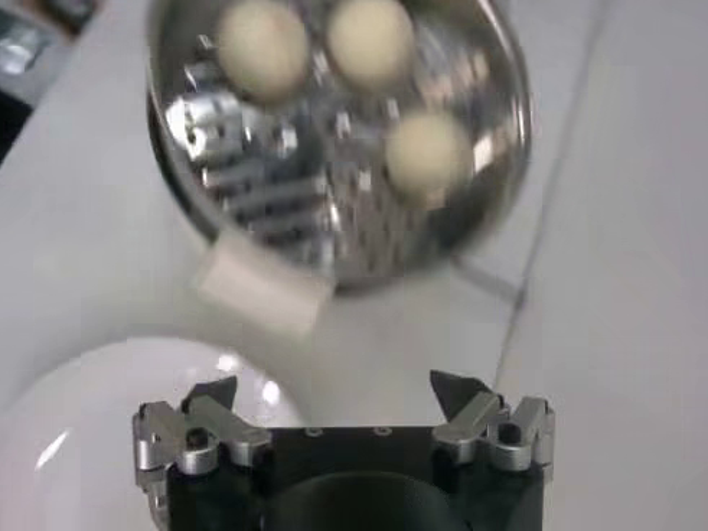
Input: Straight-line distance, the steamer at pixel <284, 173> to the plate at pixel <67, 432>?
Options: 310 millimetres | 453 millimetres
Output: 310 millimetres
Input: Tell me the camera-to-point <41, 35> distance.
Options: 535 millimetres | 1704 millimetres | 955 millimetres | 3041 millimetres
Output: 955 millimetres
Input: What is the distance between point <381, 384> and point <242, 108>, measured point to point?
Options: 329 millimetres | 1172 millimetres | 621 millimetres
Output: 329 millimetres
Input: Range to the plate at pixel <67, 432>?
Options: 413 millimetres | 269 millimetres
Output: 413 millimetres
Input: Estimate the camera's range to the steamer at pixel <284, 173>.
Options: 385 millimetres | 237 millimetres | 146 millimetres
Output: 385 millimetres
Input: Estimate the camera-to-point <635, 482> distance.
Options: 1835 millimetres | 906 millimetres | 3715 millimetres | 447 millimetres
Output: 447 millimetres
